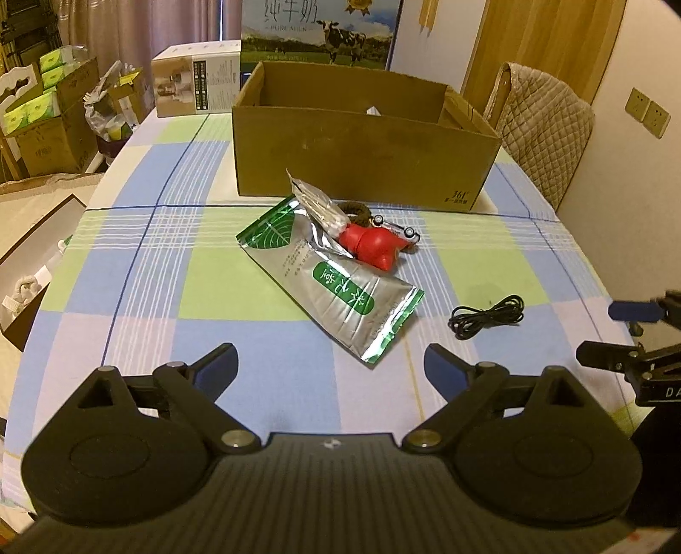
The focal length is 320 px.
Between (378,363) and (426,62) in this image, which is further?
(426,62)

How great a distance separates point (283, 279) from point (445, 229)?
0.23 metres

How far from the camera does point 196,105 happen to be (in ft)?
1.71

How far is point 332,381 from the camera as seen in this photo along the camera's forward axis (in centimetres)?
25.5

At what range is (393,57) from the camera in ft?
4.10

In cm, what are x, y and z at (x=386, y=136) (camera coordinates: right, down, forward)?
(6.2, -15.2, 33.4)

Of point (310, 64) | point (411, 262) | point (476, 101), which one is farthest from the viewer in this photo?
point (476, 101)

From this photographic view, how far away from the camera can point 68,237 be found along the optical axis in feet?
1.94

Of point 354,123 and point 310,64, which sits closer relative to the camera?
point 354,123

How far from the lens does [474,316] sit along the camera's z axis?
295 mm

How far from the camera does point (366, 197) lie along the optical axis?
408 mm

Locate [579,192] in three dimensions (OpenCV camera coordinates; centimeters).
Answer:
(83.9, -26.3, 80.9)

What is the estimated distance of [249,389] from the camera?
0.791 feet

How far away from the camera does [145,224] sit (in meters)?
0.34

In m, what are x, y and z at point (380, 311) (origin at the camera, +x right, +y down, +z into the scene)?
(0.042, 0.035, 0.272)

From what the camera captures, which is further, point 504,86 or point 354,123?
point 504,86

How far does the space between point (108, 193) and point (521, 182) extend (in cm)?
71.7

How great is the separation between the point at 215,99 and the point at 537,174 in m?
0.92

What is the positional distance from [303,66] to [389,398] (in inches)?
19.03

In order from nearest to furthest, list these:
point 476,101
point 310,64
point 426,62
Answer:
point 310,64, point 476,101, point 426,62

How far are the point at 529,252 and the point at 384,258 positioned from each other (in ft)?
0.81

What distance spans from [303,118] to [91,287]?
0.30 metres

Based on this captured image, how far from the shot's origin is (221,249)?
336 millimetres
